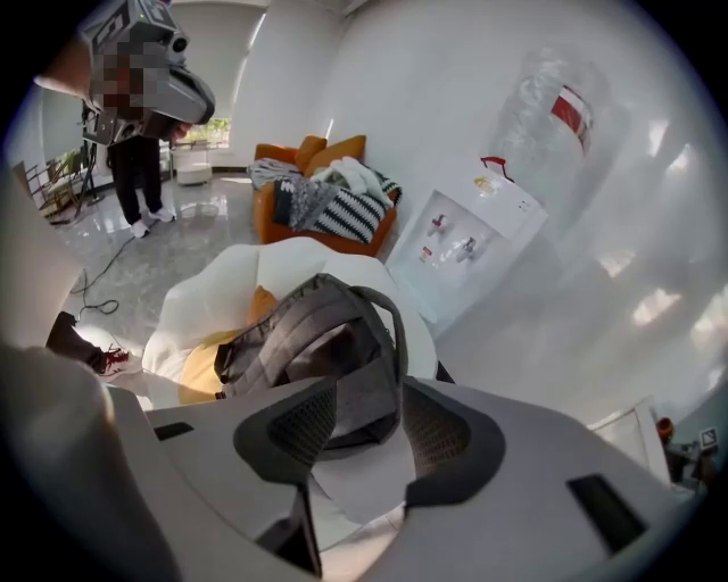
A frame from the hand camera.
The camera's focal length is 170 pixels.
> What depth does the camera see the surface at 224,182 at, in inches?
61.1
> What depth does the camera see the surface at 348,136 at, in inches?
41.7
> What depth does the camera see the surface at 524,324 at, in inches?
17.0
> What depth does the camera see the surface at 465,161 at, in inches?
11.9
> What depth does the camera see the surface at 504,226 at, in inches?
10.6
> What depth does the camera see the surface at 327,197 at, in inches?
23.6
